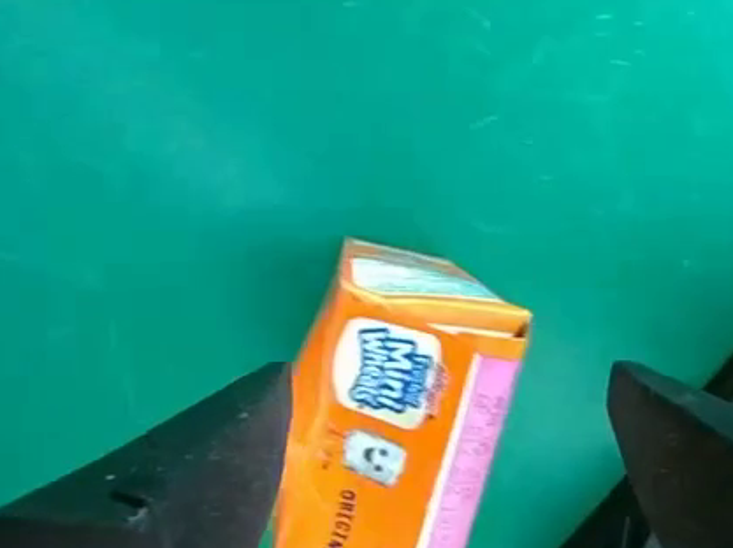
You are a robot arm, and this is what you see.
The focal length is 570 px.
**How far would my fingertips travel in a straight line to get to the orange box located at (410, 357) in millimeters? Digits only.**
15

